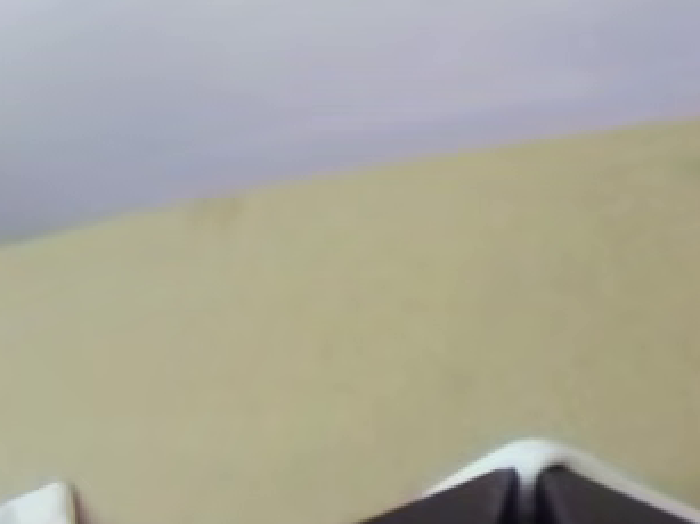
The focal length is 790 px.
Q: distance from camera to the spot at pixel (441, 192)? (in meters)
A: 0.439m
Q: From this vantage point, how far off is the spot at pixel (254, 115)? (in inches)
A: 24.4in
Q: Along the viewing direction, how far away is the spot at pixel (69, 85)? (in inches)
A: 24.8in
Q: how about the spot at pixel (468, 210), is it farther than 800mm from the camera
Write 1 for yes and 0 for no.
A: 0
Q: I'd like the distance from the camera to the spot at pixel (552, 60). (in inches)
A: 20.6in
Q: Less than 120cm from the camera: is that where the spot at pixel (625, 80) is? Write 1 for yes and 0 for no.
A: 1
